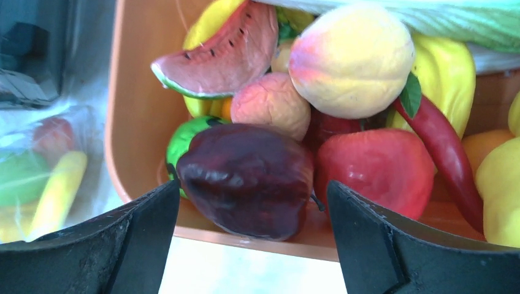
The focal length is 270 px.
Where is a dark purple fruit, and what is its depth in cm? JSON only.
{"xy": [244, 166], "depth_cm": 13.8}
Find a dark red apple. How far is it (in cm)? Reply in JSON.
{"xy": [378, 160], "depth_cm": 16.3}
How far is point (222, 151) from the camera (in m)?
0.145
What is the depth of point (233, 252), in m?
0.349
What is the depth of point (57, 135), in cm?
38.1
